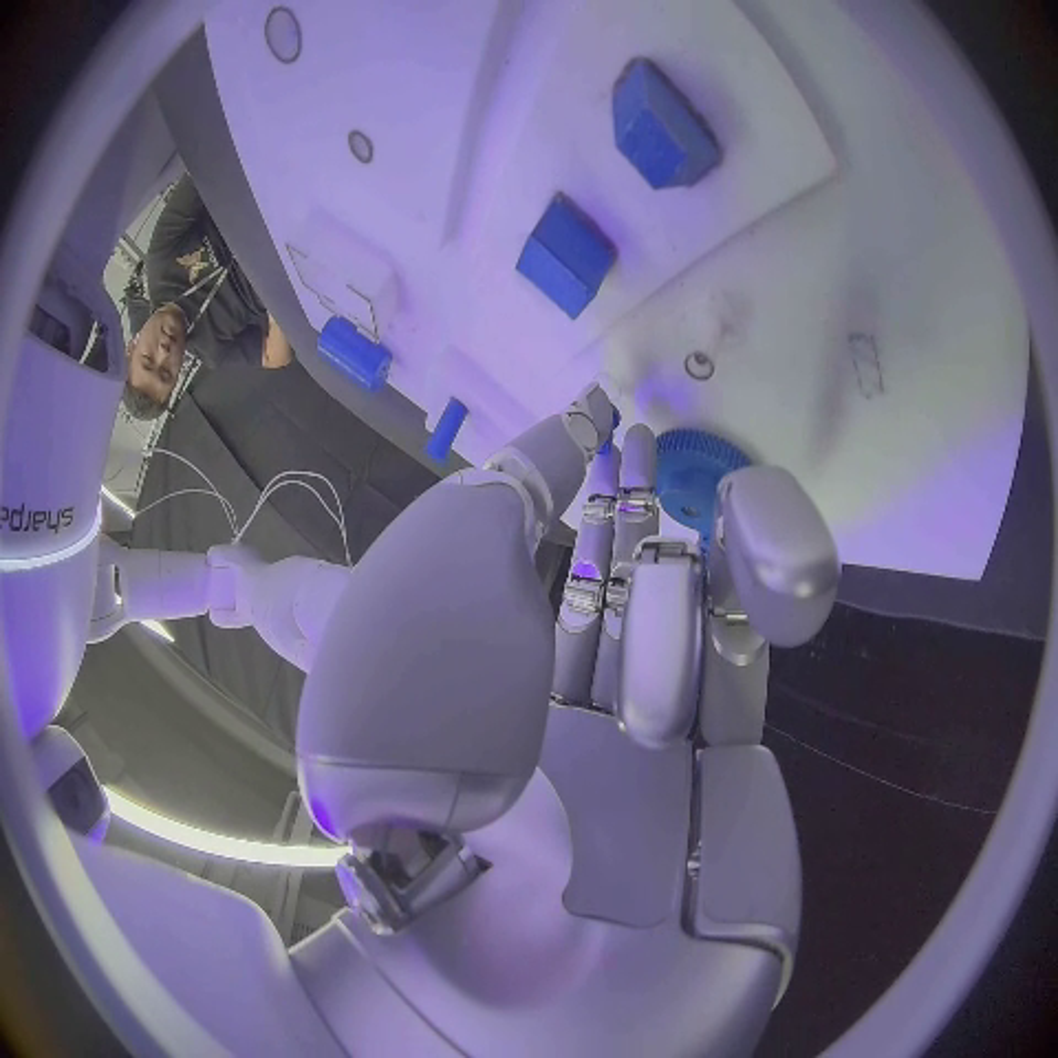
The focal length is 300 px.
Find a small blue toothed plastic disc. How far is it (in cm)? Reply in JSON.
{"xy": [695, 472], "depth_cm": 11.1}
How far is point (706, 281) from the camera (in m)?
0.064
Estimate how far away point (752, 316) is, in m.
0.063
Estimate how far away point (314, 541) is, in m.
1.112
